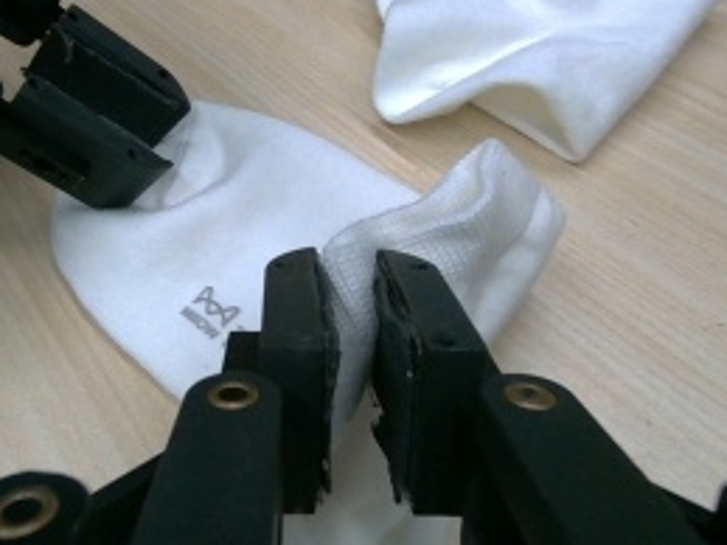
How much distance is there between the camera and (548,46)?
0.547ft

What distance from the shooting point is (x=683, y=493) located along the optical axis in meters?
0.130

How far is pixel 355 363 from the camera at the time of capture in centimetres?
9.1

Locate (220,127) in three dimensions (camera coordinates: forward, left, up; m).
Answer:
(0.176, 0.042, 0.043)

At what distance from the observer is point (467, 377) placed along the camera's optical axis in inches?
2.85

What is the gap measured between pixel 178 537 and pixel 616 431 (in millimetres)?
112

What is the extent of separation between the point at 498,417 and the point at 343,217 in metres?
0.101

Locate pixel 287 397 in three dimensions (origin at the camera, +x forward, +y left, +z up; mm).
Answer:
(73, 9, -15)

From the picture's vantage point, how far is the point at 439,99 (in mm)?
167

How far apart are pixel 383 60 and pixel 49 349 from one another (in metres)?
0.118

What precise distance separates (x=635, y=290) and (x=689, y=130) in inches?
2.23

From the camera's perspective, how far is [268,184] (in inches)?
6.48

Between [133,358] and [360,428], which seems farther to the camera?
[133,358]

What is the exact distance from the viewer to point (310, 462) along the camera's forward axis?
0.074 meters

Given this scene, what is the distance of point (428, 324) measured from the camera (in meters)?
0.076

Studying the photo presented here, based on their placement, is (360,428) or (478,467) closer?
(478,467)

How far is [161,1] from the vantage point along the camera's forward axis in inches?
8.50

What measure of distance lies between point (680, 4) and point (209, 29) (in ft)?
0.479

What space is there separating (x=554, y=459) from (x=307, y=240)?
10.7 centimetres

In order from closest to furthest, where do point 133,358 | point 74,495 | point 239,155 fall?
1. point 74,495
2. point 133,358
3. point 239,155

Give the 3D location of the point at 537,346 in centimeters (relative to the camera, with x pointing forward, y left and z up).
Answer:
(14.6, -3.9, -1.7)

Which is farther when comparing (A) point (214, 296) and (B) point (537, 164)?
(B) point (537, 164)

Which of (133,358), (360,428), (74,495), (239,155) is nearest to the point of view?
(74,495)
